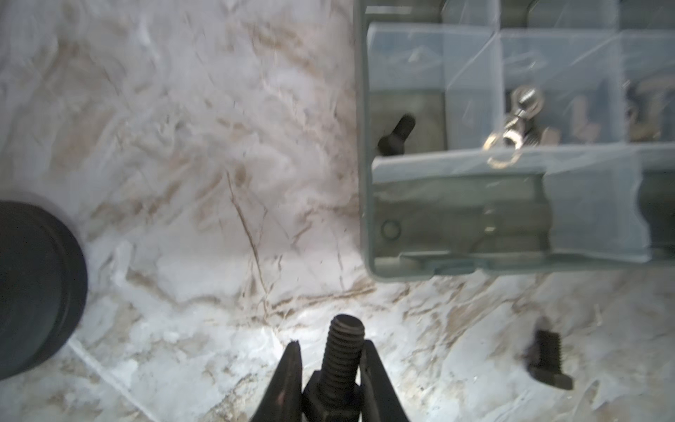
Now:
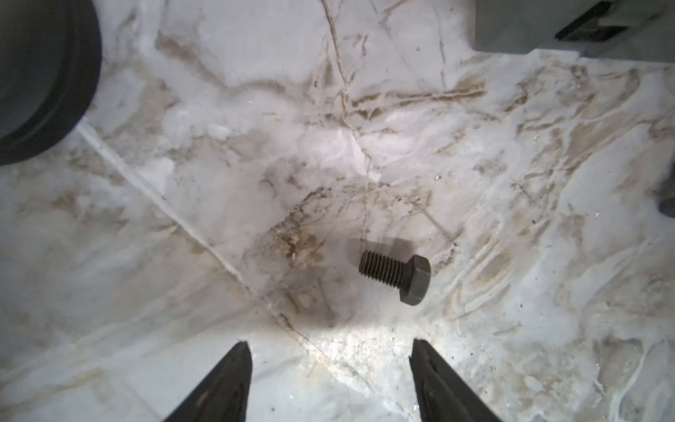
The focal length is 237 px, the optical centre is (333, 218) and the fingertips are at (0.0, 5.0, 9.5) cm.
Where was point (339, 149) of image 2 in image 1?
[262, 343]
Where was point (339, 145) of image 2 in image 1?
[263, 340]
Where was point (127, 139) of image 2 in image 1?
[103, 347]
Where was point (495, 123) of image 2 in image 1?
[385, 312]
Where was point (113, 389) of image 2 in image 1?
out of view
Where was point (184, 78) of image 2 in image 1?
[146, 299]
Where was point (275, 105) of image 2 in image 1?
[213, 313]
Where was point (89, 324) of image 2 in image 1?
out of view
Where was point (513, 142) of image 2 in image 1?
[400, 326]
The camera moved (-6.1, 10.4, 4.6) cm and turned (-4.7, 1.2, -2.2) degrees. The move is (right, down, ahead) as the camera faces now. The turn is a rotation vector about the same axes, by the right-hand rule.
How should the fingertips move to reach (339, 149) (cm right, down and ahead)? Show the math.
In image 1: (262, 343)
Lens distortion: small, but non-square pixels can throw off triangulation
Estimated depth ≈ 13.2 cm
Right of the camera ≈ 0.3 cm
Down from the camera ≈ -3.6 cm
From the fingertips = (right, down, depth) − fingertips = (0.3, -3.6, 13.2) − (0.0, 5.0, 9.5) = (0.3, -8.6, 3.7) cm
Between the fingers? no
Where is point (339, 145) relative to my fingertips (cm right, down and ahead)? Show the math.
In image 1: (263, 340)
Lens distortion: small, but non-square pixels can throw off triangulation
Estimated depth ≈ 13.2 cm
Right of the camera ≈ 0.4 cm
Down from the camera ≈ -3.8 cm
From the fingertips = (right, down, depth) − fingertips = (0.4, -3.8, 13.2) − (0.0, 5.0, 9.5) = (0.4, -8.8, 3.7) cm
Between the fingers? no
